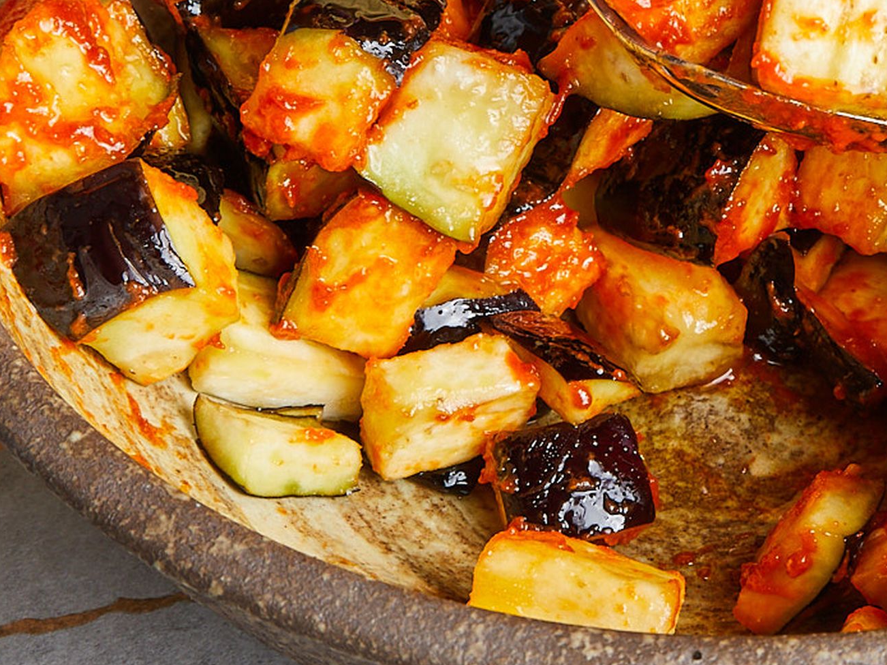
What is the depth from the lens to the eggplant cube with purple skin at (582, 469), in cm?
37.0
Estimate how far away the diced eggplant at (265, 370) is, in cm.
37.9
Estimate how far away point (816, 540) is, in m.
0.373
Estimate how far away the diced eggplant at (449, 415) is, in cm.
37.7
